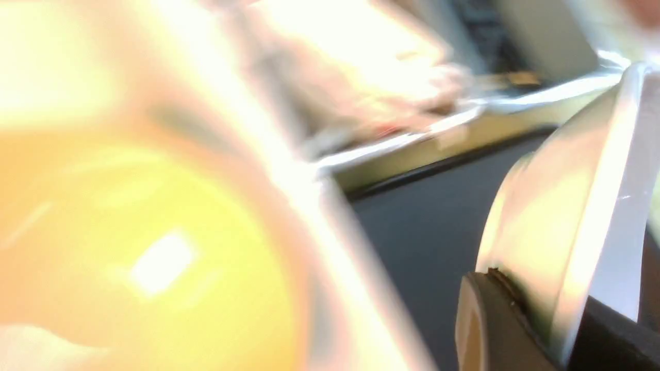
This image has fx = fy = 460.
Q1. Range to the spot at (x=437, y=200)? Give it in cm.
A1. Measured from the camera, the spot at (x=437, y=200) is 46.8cm away.

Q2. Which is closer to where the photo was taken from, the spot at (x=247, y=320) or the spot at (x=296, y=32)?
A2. Between the spot at (x=247, y=320) and the spot at (x=296, y=32), the one closer to the camera is the spot at (x=247, y=320).

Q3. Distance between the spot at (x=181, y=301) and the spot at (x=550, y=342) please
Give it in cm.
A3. Between the spot at (x=181, y=301) and the spot at (x=550, y=342), the distance is 24.0cm.

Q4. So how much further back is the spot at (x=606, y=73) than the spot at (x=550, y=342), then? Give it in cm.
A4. The additional distance from the camera to the spot at (x=606, y=73), beyond the spot at (x=550, y=342), is 42.9cm.

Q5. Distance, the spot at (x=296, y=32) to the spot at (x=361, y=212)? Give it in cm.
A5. The vector from the spot at (x=296, y=32) to the spot at (x=361, y=212) has a length of 16.9cm.

